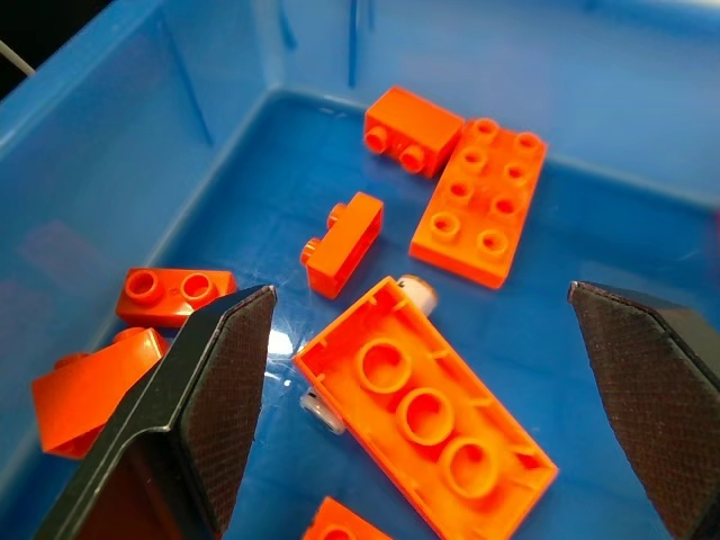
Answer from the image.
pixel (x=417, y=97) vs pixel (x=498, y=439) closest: pixel (x=498, y=439)
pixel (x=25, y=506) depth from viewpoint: 114mm
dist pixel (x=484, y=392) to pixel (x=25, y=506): 123mm
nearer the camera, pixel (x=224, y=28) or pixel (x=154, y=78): pixel (x=154, y=78)
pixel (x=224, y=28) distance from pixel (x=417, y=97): 78mm
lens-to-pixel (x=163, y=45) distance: 137mm
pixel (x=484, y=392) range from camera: 117mm
